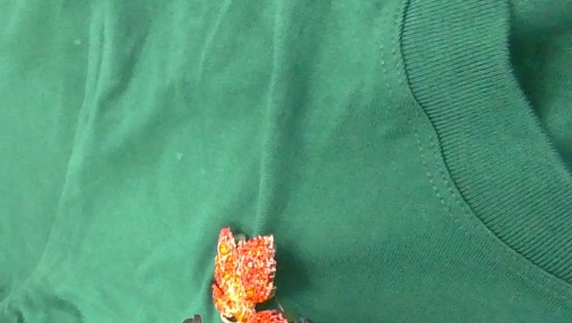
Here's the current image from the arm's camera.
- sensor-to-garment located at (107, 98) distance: 192 mm
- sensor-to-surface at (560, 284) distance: 115 mm
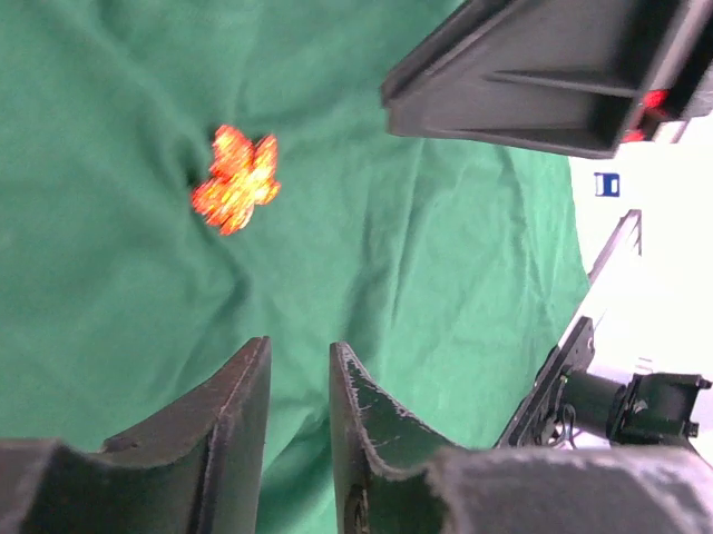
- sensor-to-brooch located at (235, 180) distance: 208 mm
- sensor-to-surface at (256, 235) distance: 228 mm
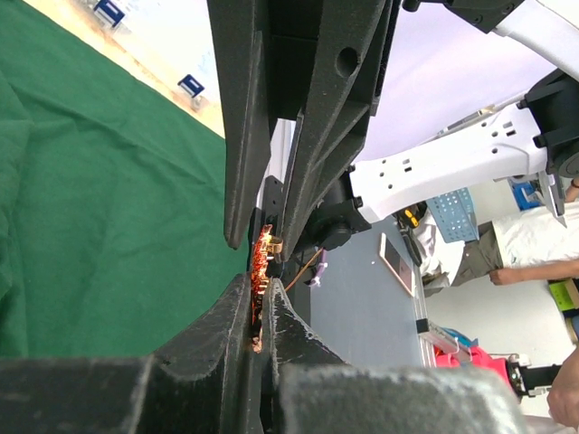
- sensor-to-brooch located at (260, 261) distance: 142 mm
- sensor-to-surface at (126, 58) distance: 458 mm
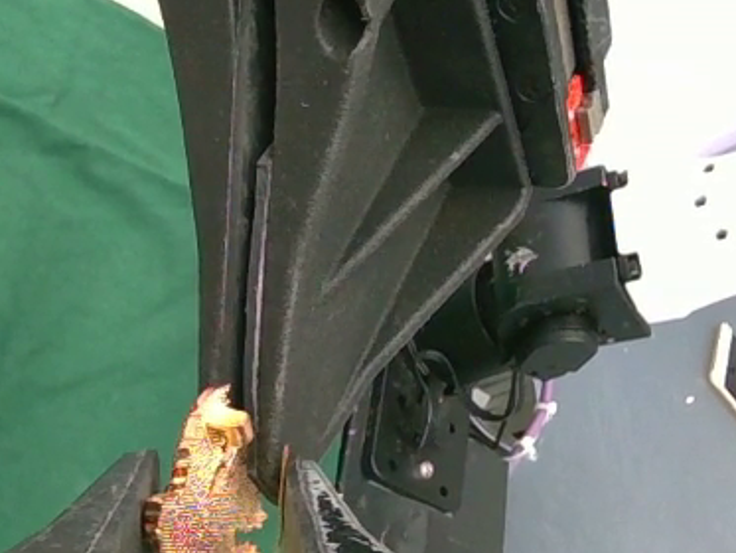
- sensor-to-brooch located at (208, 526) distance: 130 mm
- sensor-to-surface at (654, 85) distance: 735 mm
